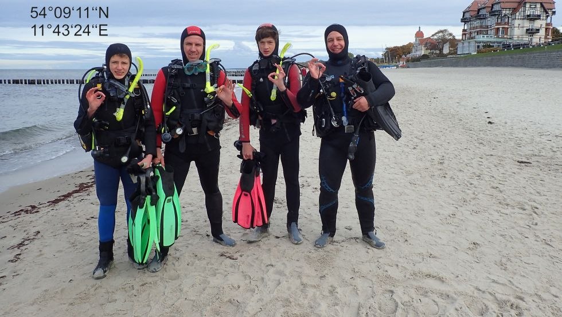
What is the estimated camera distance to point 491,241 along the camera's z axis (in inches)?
163

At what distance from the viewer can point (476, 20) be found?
7194 cm

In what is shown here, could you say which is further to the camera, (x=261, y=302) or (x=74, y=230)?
(x=74, y=230)

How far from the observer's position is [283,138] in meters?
3.88

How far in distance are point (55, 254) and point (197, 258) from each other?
1620 millimetres

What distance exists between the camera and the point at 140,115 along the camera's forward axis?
3.44m

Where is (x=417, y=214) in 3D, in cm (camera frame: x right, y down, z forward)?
(174, 71, 499)

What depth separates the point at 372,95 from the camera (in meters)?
3.54

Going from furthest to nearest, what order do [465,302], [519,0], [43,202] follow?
1. [519,0]
2. [43,202]
3. [465,302]

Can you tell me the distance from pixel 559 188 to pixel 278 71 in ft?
15.2

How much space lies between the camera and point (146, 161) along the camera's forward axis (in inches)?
134

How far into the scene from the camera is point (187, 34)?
354 centimetres

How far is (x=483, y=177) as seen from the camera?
20.7 ft

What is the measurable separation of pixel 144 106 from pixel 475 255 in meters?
3.42

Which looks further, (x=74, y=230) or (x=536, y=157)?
(x=536, y=157)

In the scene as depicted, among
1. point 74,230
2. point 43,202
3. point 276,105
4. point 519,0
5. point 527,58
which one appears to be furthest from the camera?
point 519,0

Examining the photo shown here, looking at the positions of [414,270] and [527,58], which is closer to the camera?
[414,270]

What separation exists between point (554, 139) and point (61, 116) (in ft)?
69.4

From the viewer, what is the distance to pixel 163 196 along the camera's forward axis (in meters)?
3.45

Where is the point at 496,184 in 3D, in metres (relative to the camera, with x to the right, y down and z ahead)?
(3.30, 0.39, 5.96)

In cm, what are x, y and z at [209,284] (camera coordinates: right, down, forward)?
(-62, 109, 340)

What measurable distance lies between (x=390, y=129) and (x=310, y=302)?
5.57ft

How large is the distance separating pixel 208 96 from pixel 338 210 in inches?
95.6
